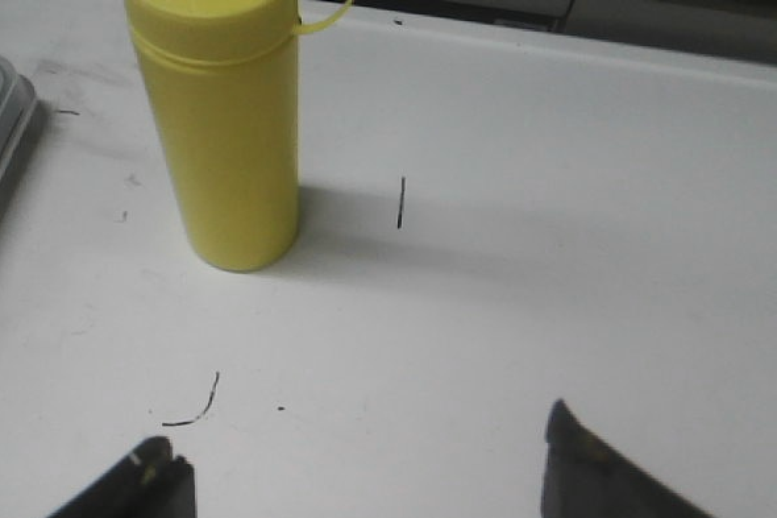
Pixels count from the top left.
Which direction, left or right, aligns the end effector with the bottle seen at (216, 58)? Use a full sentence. The lateral correction needed for the bottle seen at (216, 58) is to the left.
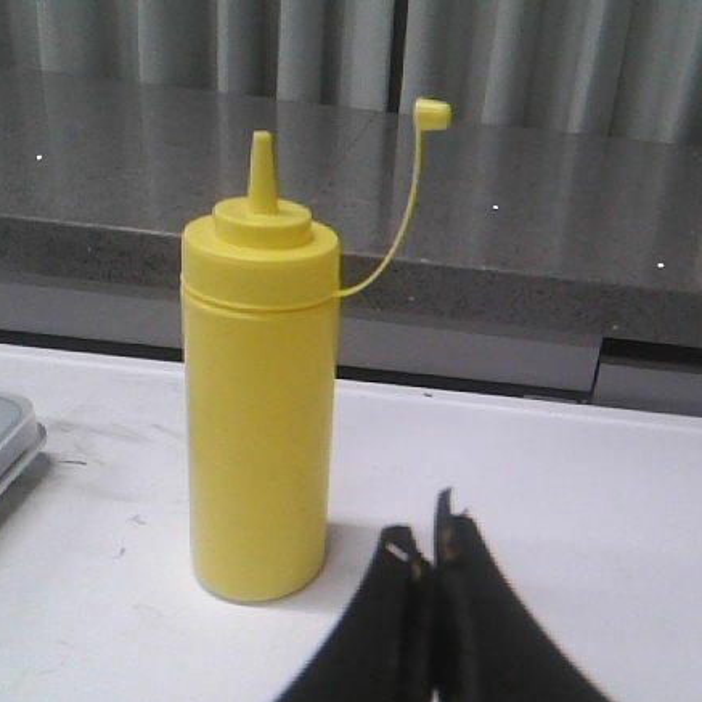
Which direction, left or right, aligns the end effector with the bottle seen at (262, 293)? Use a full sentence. The lateral correction needed for the bottle seen at (262, 293) is to the left.
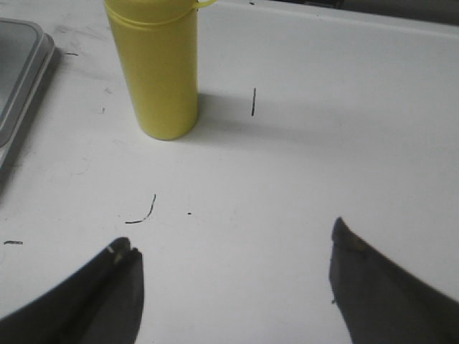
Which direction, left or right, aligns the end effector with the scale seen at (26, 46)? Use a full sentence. The lateral correction needed for the scale seen at (26, 46) is to the left.
